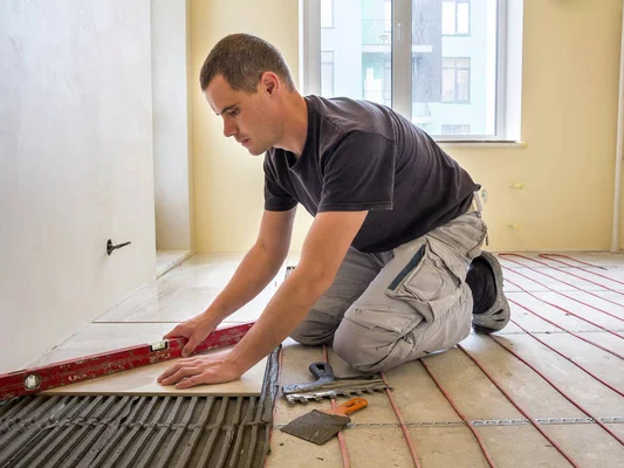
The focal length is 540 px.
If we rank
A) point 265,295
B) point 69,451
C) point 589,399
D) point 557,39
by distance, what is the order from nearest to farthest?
point 69,451 → point 589,399 → point 265,295 → point 557,39

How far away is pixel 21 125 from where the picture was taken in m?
1.52

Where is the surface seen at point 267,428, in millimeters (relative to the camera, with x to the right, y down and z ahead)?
(-94, 409, 1136)

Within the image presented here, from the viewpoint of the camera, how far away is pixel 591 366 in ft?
5.14

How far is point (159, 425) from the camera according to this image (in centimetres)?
116

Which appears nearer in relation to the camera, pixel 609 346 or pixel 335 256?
pixel 335 256

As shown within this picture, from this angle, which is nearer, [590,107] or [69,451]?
[69,451]

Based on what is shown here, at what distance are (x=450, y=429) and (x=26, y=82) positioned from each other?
4.81 ft

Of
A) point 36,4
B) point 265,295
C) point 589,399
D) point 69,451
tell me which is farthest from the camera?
point 265,295

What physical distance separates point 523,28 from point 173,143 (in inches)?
102

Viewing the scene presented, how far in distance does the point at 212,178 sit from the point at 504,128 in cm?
224

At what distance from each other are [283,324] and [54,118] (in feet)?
3.58

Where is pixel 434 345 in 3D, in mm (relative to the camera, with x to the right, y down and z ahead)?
(363, 331, 1608)

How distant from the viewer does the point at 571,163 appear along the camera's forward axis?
3.93 metres

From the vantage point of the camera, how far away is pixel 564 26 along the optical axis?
12.6 feet

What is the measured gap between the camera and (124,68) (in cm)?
240

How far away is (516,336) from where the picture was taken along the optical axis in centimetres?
187

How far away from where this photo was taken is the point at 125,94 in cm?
241

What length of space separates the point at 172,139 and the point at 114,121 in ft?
4.79

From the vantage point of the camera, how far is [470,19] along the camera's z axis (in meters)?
4.14

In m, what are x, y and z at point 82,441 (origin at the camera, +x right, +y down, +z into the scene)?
(-0.46, 0.42, 1.09)

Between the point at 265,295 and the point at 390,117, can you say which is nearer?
the point at 390,117

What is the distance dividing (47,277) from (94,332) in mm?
305
